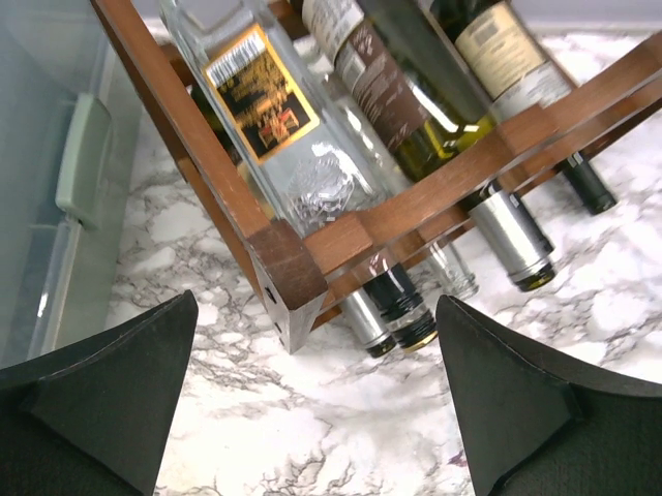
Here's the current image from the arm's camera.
(1) Am I, at my fingertips, closer than 0.04 meters to the wine rack at <207, 176>? Yes or no?
Solution: No
